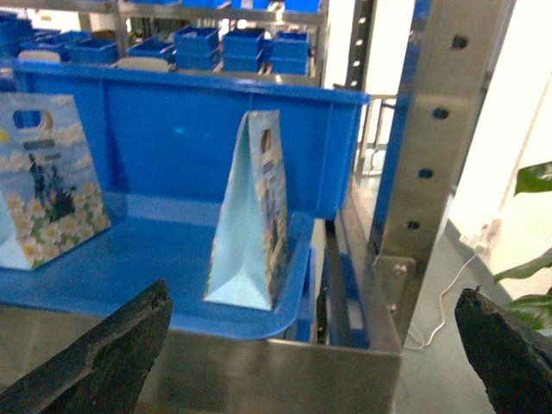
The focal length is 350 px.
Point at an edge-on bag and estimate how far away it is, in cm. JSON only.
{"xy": [254, 216], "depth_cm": 27.1}
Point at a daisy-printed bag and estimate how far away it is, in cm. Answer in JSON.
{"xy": [47, 181], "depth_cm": 33.4}
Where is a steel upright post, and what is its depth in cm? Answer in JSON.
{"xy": [440, 147], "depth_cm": 27.9}
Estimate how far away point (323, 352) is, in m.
0.217
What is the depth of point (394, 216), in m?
0.310
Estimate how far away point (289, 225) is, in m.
0.427
